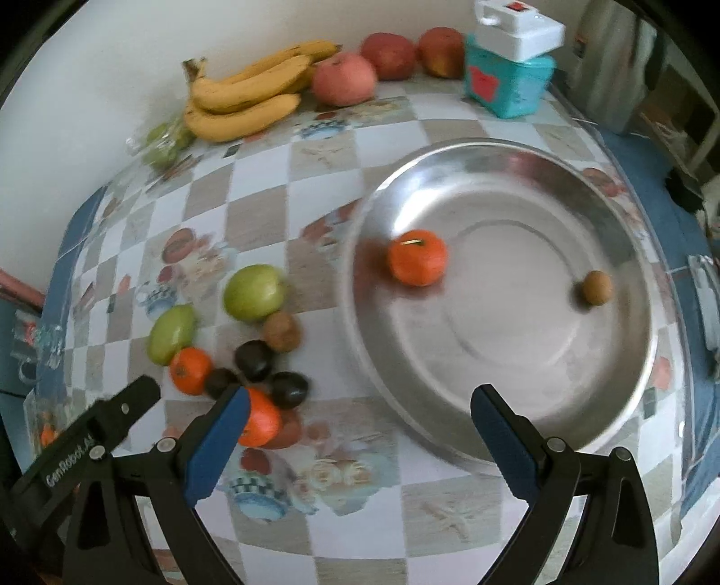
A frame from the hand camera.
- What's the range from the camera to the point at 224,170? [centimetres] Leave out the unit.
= 24.9
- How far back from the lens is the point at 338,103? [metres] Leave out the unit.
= 0.238
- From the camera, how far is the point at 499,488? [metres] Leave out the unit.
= 0.132
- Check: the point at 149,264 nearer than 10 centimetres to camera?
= no
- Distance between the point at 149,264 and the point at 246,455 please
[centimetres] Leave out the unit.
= 22.7
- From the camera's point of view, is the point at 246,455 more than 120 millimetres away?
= yes
